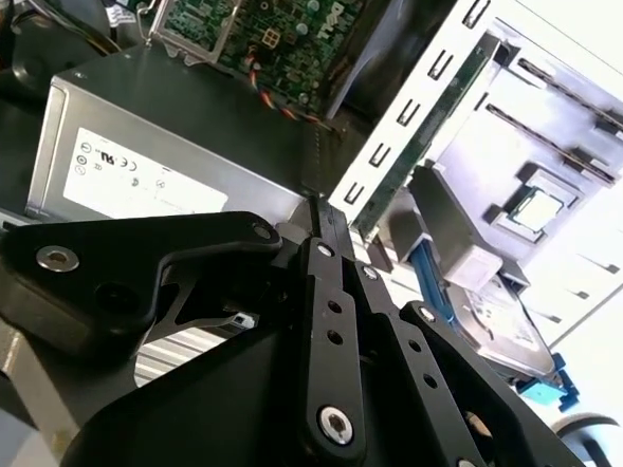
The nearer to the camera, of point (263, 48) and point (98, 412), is point (98, 412).
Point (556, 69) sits 32.7cm from the camera.
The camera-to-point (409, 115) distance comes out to 18.1cm.
